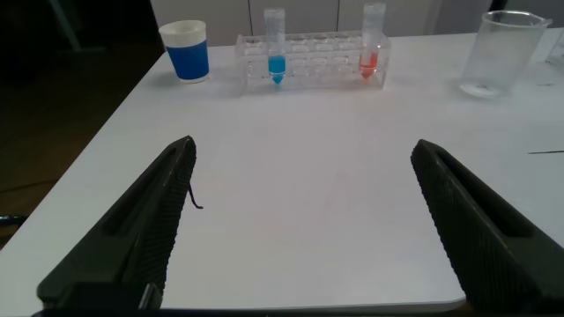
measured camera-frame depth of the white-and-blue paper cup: 45cm.
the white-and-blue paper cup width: 6cm.
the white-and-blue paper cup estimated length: 11cm.
